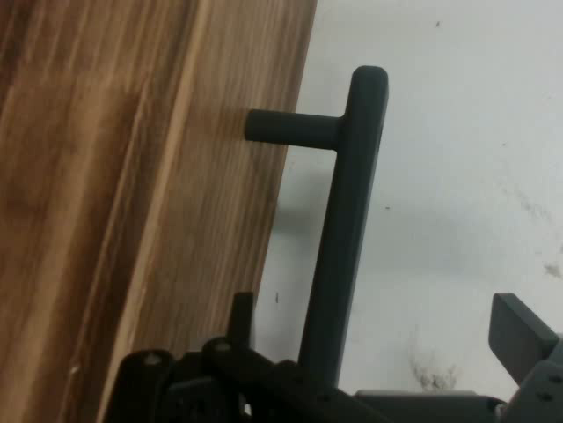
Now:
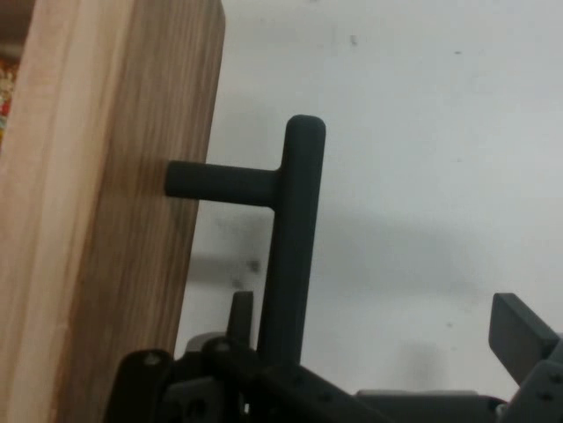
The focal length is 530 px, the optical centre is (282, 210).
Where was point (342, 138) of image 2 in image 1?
out of view
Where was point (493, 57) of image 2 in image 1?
out of view
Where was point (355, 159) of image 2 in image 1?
out of view
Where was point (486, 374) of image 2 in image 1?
out of view
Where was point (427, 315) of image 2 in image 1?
out of view
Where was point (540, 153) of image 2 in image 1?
out of view
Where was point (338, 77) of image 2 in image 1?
out of view
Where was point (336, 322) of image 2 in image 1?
out of view
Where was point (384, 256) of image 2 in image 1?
out of view
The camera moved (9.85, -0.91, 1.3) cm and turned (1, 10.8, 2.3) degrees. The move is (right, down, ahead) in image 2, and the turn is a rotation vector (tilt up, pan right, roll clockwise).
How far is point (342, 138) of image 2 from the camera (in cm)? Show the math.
Same point in image 1: out of view, so can't triangulate
Estimated depth ≈ 27.0 cm
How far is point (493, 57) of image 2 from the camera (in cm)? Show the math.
Same point in image 1: out of view, so can't triangulate
Estimated depth ≈ 27.3 cm
